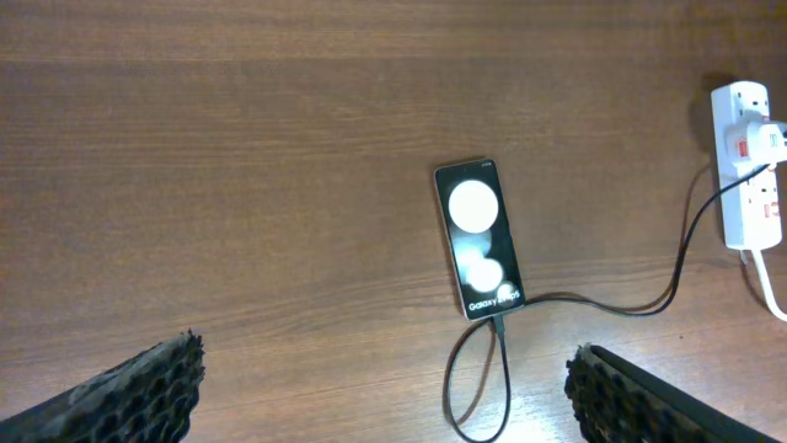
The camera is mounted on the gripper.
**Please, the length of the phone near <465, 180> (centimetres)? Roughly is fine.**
Approximately 17 cm.

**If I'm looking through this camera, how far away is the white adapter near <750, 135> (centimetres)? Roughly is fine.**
45 cm, roughly.

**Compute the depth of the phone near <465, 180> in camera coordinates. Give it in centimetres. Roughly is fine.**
Roughly 43 cm.

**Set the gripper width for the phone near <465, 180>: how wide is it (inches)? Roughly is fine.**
Somewhere near 3 in.

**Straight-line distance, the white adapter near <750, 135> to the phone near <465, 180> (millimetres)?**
About 339 mm.

